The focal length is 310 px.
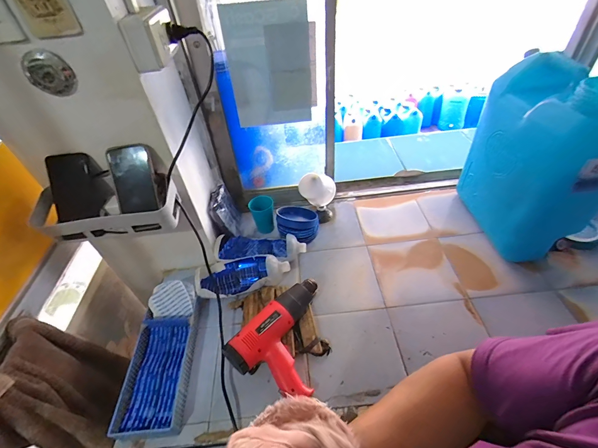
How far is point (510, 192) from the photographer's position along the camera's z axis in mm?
767

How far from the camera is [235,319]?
2.454 feet

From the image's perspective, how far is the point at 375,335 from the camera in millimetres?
690

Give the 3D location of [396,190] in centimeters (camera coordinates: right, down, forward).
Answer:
(33.0, -11.2, 103.2)

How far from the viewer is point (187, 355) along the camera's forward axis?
666 mm

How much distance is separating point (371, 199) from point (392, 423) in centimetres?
76.9

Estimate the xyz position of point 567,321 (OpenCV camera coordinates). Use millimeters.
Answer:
(597, 218, 682)

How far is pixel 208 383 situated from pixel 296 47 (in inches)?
31.31

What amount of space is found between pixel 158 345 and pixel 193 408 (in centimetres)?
15.9

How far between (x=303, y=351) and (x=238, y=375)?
0.473ft

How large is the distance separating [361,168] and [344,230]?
36.9 centimetres

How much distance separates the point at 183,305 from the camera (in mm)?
742

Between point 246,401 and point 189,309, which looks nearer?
point 246,401

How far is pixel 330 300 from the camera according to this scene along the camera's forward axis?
756 millimetres

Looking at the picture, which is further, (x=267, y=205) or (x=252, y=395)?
(x=267, y=205)

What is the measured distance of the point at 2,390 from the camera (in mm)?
491

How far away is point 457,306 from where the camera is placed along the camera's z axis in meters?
0.721

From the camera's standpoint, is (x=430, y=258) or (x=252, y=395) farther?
(x=430, y=258)

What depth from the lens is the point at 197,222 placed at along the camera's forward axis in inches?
29.66

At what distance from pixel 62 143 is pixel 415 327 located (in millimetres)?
817

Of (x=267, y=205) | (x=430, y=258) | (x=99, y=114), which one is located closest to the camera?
(x=99, y=114)

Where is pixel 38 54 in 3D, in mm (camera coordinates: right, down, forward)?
(-401, -261, 472)

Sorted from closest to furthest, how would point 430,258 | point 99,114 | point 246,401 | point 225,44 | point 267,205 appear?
point 99,114, point 246,401, point 225,44, point 430,258, point 267,205
